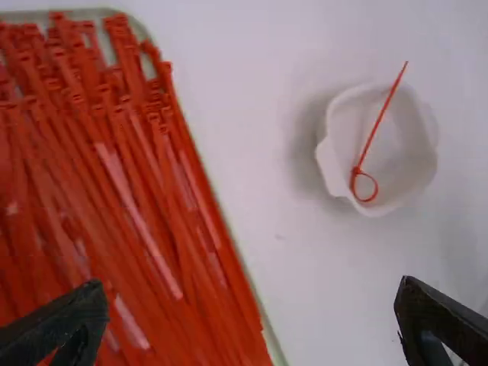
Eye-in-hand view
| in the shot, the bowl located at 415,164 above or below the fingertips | above |
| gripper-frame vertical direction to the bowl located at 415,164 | down |
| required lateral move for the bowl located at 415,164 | right |
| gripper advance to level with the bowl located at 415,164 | 310 mm |
